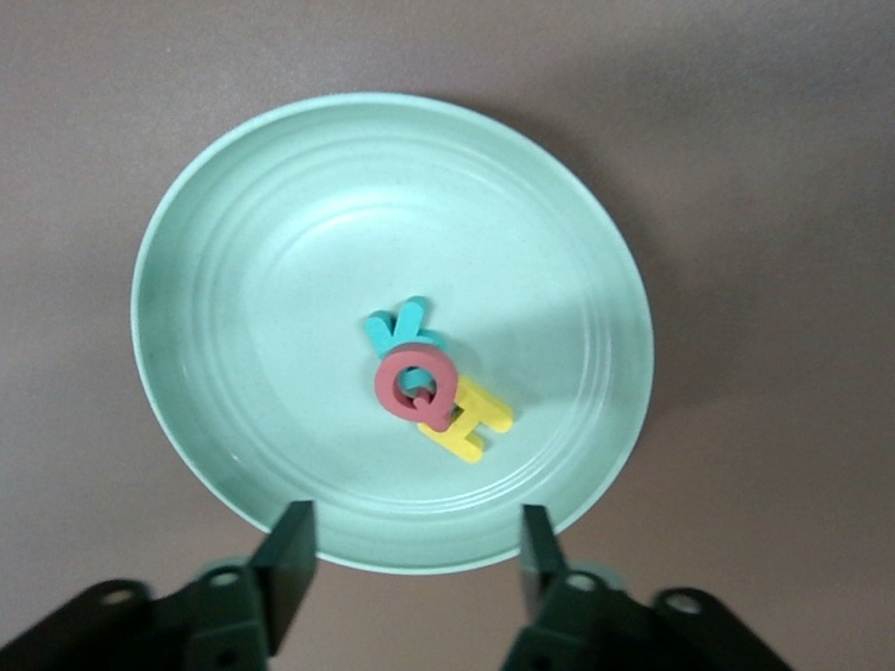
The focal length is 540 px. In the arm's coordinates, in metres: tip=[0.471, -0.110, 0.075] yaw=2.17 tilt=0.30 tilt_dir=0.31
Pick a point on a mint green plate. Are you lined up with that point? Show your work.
Mint green plate: at (337, 208)
Spot straight below the gripper: (440, 434)
Offset right in the image ~ -0.038 m
Offset up in the image ~ 0.090 m
Image right, in the arm's axes = (cos(yaw), sin(yaw)) = (cos(2.17), sin(2.17)) = (-0.564, 0.826)
Image up, in the arm's axes = (-sin(yaw), cos(yaw)) = (-0.826, -0.564)
Move = offset right * image right + offset up * image up = -0.038 * (-0.564, 0.826) + 0.090 * (-0.826, -0.564) = (-0.053, -0.082) m
Goal = tip + move = (0.471, -0.110) + (-0.053, -0.082) = (0.418, -0.192) m
Distance to move = sqrt((-0.053)**2 + (-0.082)**2) = 0.098 m
Lined up (within 0.02 m)? 0.098 >= 0.02, so no
